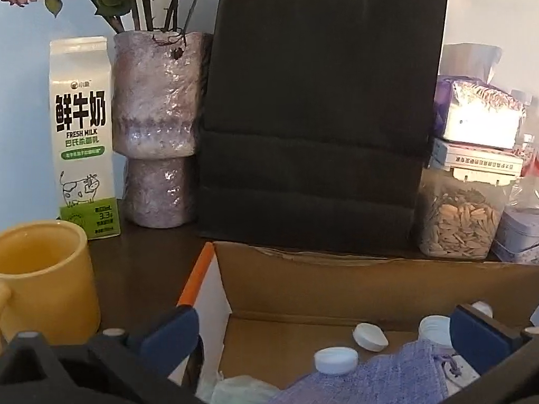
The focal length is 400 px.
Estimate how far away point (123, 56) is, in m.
0.380
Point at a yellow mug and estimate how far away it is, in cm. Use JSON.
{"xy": [37, 275], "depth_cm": 21.2}
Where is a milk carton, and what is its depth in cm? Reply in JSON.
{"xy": [82, 134], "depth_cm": 36.6}
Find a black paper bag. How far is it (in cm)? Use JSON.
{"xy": [322, 106], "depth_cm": 42.5}
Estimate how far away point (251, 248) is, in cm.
30.5
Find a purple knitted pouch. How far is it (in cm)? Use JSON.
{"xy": [370, 386], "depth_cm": 22.3}
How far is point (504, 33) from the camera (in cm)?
50.2
